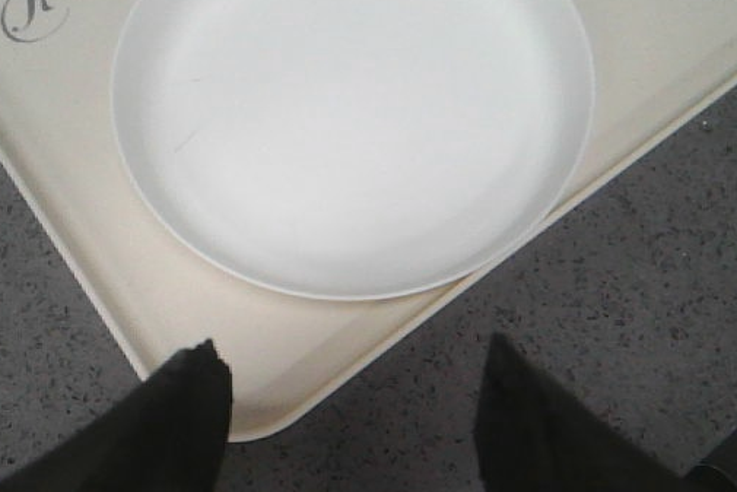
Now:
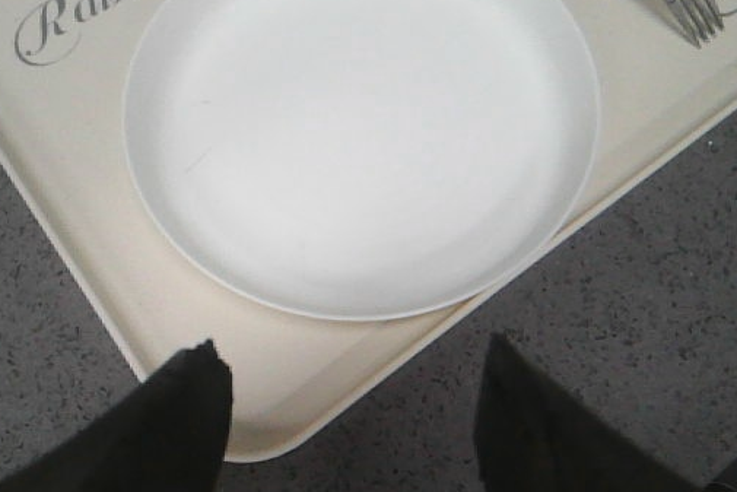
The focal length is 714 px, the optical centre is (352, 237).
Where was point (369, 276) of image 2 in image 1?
[361, 256]
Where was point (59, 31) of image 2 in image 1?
[46, 7]
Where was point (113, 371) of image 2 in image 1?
[102, 351]
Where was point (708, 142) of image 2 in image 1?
[702, 122]
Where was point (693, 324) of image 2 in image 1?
[686, 305]
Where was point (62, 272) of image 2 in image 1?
[50, 251]
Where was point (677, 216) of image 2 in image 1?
[671, 197]
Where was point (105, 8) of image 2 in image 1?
out of view
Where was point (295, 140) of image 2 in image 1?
[286, 119]
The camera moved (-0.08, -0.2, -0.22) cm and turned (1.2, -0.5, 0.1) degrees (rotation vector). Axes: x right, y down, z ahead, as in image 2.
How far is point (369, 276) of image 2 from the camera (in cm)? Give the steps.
In image 1: (361, 256)
Lens distortion: small
Corrected for the turn = (361, 256) rotated by (-1.2, 0.5, -0.1) degrees = (367, 271)
Parallax in y = 271 − 276 = -5 px, too small to triangulate
Estimated depth ≈ 26.7 cm
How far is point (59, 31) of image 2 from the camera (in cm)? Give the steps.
In image 1: (46, 7)
Lens distortion: small
Corrected for the turn = (46, 7) rotated by (-1.2, 0.5, -0.1) degrees = (55, 25)
Parallax in y = 25 − 31 = -6 px, too small to triangulate
Estimated depth ≈ 31.8 cm
